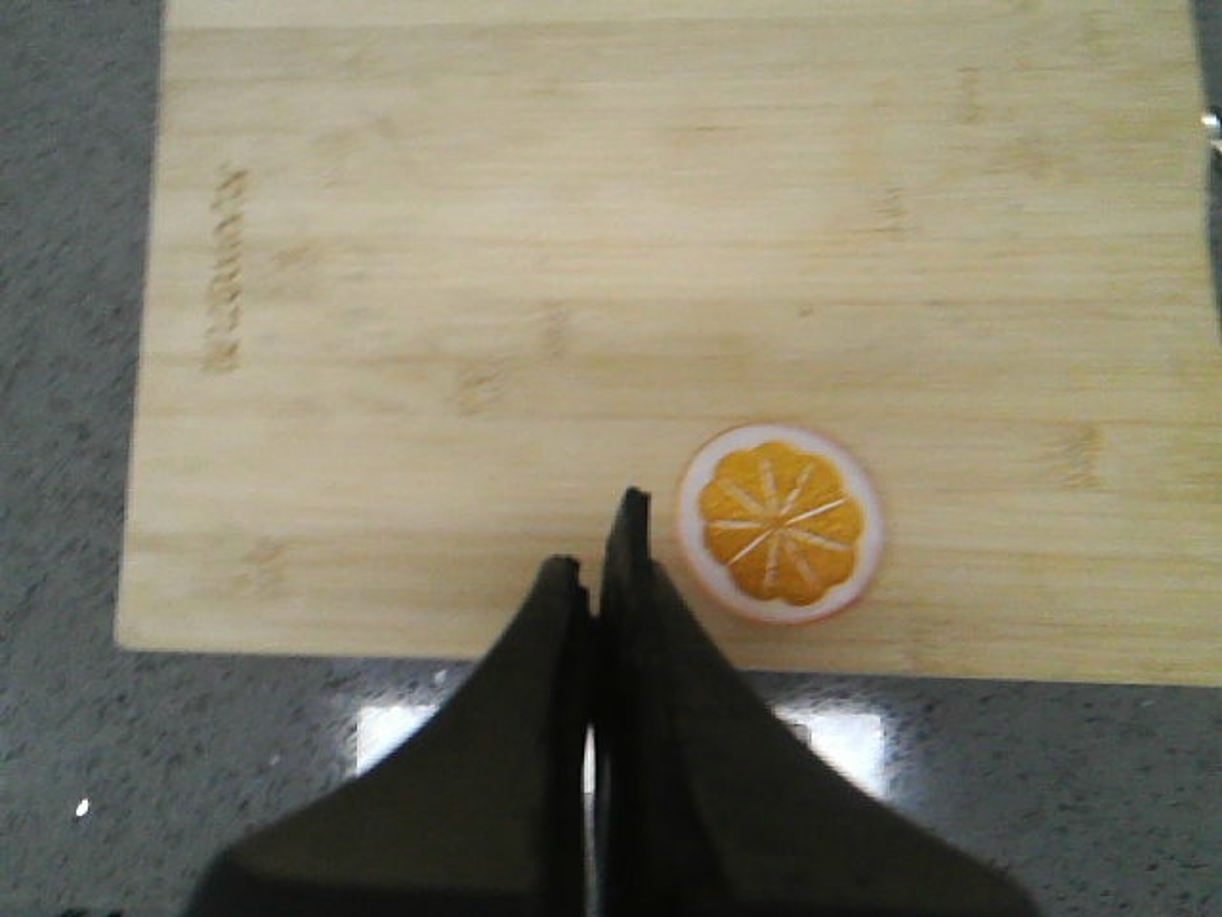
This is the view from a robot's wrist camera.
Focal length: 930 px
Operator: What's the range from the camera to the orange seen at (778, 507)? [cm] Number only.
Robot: 27.1
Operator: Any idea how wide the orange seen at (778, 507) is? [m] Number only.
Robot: 0.057
